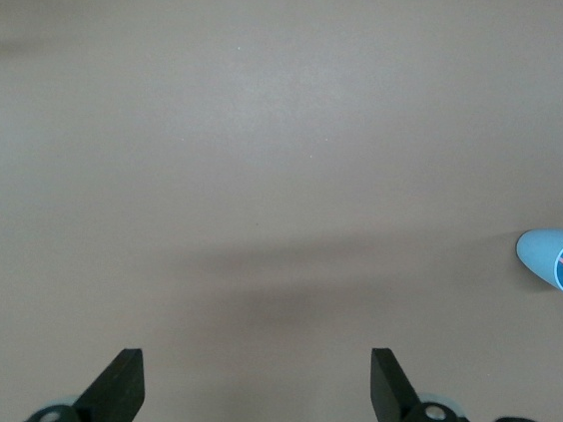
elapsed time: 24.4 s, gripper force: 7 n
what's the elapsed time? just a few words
24.4 s
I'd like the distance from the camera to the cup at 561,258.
approx. 499 millimetres
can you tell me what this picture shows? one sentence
two dark gripper fingers at the bottom over a plain greyish-beige surface, with a light blue cup-like object partly in view on the right.
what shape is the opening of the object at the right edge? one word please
round
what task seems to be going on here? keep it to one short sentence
it's not clear, but the gripper may be about to go for the blue cup-like object.
